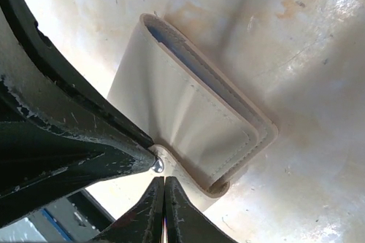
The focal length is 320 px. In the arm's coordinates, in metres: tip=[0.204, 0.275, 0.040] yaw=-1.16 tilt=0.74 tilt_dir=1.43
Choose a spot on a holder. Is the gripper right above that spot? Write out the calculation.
Holder: at (185, 113)
Going straight down, the gripper lands at: (198, 155)
Error right in the picture: about 0.003 m
Error up in the picture: about 0.031 m
Picture right, in the arm's axes = (cos(yaw), sin(yaw)) = (cos(-1.16), sin(-1.16)) = (0.399, -0.917)
Picture up, in the arm's axes = (-sin(yaw), cos(yaw)) = (0.917, 0.399)
Move = error right * picture right + error up * picture up = 0.003 * (0.399, -0.917) + 0.031 * (0.917, 0.399) = (0.030, 0.010) m
New position = tip + move = (0.204, 0.275) + (0.030, 0.010) = (0.234, 0.285) m
Distance to move = sqrt(0.030^2 + 0.010^2) = 0.032 m
Lined up (within 0.02 m)? 0.032 >= 0.02, so no
